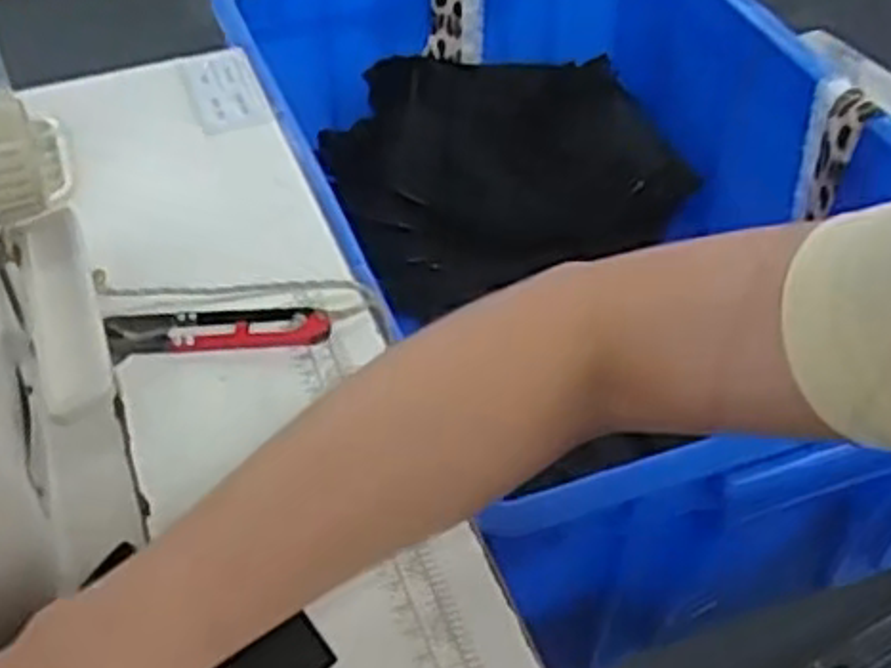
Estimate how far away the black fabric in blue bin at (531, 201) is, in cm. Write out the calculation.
Opposite edges: (325, 174), (699, 177)
Actual size: about 28.9 cm
Apparent size = sqrt((699 - 325)^2 + (177 - 174)^2) = 374 px
Focal length: about 1100 px
Depth = focal length * actual size / apparent size = 1100 * 28.9 / 374 = 85.0 cm
